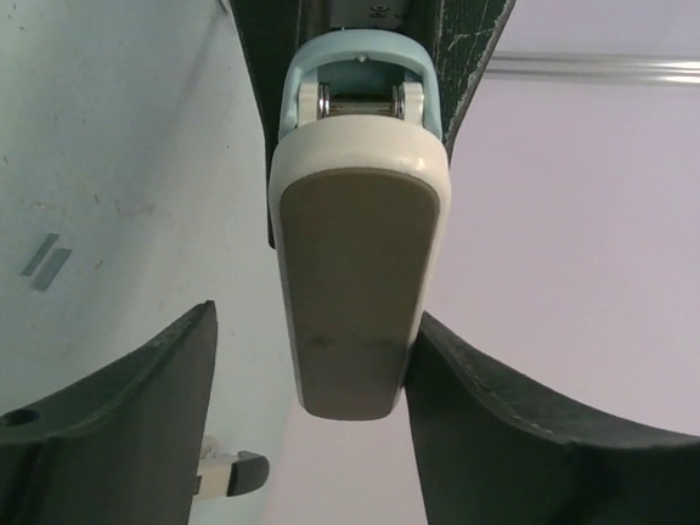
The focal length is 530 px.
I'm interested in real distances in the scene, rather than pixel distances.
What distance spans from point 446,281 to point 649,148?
1.180 ft

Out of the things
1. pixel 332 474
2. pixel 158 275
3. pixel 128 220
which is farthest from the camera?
pixel 332 474

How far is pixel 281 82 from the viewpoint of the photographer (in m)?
0.121

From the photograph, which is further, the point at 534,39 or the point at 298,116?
the point at 534,39

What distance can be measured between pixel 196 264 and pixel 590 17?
2.327 feet

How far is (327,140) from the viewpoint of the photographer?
0.078 m

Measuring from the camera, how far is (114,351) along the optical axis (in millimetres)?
313

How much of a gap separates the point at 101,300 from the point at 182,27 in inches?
7.31

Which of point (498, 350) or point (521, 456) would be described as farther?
point (498, 350)

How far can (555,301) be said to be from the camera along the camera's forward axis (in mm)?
716

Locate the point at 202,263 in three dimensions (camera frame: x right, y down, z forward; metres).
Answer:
(-0.117, 0.000, 0.408)

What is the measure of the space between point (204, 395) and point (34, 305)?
0.168m

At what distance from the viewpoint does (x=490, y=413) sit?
0.078 m

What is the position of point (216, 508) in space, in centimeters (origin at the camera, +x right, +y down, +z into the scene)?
(-13.0, 24.0, 50.4)

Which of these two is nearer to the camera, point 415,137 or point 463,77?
point 415,137

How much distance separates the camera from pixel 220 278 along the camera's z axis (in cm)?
44.6

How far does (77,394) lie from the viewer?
8.1 centimetres

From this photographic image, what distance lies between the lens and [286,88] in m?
0.093

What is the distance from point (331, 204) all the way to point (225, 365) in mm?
425

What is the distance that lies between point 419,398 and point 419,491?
22.76 inches

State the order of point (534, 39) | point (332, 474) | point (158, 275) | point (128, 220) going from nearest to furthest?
point (128, 220), point (158, 275), point (332, 474), point (534, 39)

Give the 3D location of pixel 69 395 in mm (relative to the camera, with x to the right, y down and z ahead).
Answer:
(-45, 22, 82)

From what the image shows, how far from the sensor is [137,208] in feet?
1.034
